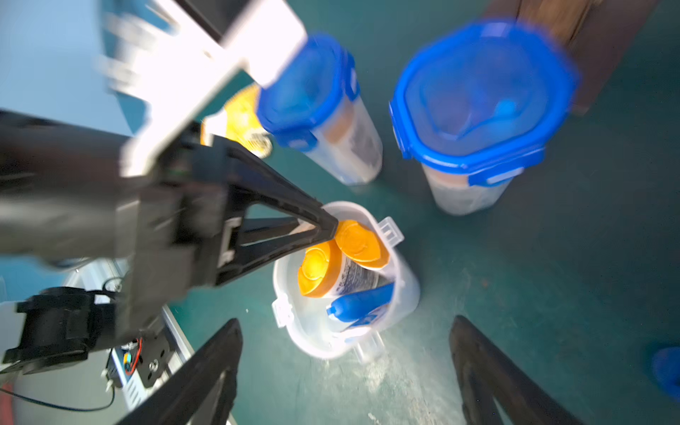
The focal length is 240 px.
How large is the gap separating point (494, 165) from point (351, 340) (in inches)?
5.09

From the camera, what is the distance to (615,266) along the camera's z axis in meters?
0.20

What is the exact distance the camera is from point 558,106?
0.12 metres

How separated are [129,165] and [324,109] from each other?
12.5 centimetres

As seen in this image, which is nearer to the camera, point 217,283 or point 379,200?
point 217,283

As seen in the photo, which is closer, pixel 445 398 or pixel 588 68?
pixel 445 398

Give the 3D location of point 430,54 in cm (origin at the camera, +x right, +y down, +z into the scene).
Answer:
(6.1, -9.1, 16.1)

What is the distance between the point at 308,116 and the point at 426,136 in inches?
3.63

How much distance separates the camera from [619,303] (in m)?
0.19

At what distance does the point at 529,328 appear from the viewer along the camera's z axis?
21.0cm

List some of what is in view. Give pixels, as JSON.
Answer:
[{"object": "lidless jar", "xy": [409, 290]}]

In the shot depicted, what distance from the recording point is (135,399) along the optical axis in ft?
1.22

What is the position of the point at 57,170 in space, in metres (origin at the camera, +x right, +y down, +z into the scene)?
(-0.106, -0.010, 0.089)

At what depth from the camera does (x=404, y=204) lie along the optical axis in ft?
0.94

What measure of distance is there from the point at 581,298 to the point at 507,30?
0.690 feet

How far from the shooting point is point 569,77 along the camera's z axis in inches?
4.78

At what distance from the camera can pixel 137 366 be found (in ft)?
1.26

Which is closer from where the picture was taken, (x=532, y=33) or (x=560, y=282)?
(x=532, y=33)
